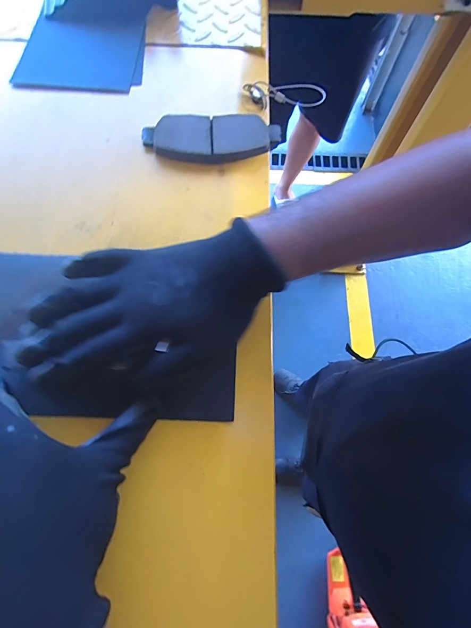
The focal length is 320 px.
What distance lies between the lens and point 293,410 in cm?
130.7

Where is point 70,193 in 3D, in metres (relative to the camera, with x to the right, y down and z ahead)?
(-0.166, -0.122, 0.325)

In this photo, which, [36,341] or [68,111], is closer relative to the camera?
[36,341]

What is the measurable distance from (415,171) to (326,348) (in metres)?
1.26

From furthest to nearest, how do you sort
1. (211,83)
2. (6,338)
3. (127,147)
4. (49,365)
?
(211,83), (127,147), (6,338), (49,365)

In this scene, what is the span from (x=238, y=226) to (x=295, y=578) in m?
1.47

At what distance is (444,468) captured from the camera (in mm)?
228

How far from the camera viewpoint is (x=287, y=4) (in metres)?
0.73

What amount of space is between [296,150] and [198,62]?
111.9 centimetres

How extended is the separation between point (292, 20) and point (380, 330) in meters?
1.23

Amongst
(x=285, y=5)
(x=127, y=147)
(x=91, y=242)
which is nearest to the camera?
(x=91, y=242)

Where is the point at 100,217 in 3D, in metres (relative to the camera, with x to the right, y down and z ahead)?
(-0.132, -0.094, 0.316)

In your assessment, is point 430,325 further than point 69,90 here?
Yes

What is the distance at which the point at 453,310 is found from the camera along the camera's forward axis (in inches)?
61.08

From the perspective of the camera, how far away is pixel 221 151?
0.33 m

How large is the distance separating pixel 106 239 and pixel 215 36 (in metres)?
0.32

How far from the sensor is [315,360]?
1.43m

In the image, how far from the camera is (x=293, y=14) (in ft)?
2.43

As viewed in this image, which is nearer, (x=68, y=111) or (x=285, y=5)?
(x=68, y=111)

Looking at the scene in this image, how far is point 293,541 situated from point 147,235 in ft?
4.64

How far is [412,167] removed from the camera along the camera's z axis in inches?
10.08

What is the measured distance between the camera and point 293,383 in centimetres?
135.8

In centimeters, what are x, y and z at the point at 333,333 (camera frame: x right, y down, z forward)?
(44.5, 9.1, 146.7)
